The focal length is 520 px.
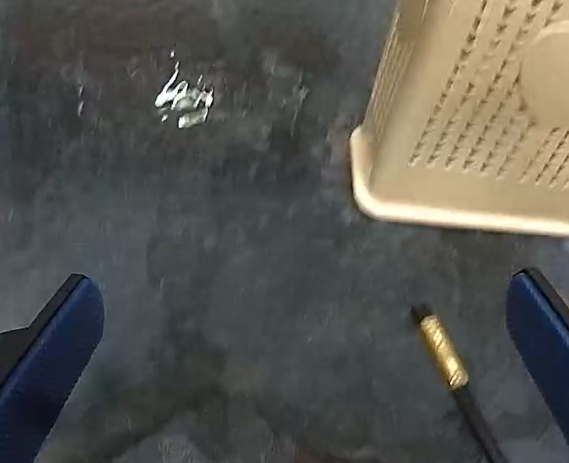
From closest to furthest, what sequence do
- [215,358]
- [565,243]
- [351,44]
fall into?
[215,358] → [565,243] → [351,44]

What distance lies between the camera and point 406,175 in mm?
230

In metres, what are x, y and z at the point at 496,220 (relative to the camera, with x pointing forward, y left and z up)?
(0.251, -0.109, 0.003)

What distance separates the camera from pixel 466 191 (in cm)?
23.5

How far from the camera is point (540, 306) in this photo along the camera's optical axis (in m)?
0.096

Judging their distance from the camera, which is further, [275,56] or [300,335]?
[275,56]

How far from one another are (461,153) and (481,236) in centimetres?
5.6

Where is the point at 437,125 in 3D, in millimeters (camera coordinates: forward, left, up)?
(202, -63, 42)

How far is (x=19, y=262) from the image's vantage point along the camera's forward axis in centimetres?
19.9

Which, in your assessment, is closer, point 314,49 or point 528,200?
point 528,200

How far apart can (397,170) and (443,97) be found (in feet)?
0.145

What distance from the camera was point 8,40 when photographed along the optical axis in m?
0.283

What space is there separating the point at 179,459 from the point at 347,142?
0.186 m

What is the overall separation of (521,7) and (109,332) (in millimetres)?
193

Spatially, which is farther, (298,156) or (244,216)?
(298,156)

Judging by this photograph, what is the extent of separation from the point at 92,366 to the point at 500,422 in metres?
0.161

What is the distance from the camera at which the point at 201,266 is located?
0.217 m

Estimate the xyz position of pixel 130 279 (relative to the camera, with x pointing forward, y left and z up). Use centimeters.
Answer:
(20.7, 6.3, -2.1)

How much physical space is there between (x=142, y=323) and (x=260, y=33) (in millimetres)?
222

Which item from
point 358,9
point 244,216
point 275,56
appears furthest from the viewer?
point 358,9

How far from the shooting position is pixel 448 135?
0.685ft

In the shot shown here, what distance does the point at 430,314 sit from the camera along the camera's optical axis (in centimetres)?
21.8

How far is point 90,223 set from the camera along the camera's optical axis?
219 millimetres
